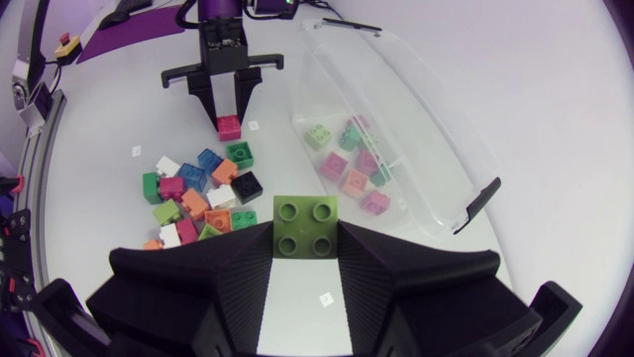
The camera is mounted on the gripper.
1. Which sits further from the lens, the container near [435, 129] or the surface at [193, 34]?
The surface at [193, 34] is deeper.
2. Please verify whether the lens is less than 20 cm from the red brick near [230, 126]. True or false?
False.
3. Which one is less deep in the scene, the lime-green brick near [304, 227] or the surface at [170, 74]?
The lime-green brick near [304, 227] is in front.
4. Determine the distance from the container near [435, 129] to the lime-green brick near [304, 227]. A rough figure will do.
Roughly 28 cm in a straight line.
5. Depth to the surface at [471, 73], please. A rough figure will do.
The camera is 41 cm from the surface at [471, 73].
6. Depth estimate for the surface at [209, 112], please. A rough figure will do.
Roughly 27 cm.
